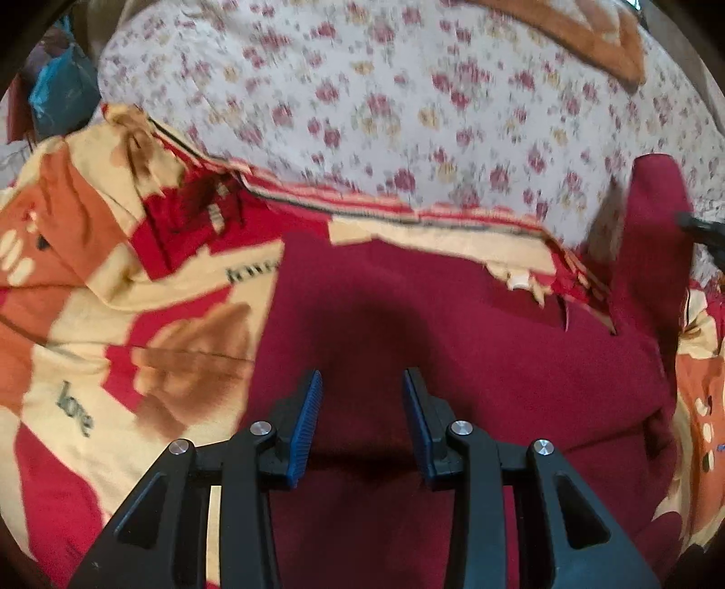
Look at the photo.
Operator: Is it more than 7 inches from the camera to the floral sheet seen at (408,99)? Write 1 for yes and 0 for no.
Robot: 1
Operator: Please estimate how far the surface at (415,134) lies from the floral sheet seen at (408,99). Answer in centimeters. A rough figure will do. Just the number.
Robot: 4
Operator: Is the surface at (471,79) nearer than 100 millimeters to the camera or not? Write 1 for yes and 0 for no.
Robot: 0
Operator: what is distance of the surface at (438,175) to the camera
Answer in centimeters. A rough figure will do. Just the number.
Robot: 28
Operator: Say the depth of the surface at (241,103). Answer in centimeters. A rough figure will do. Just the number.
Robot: 25
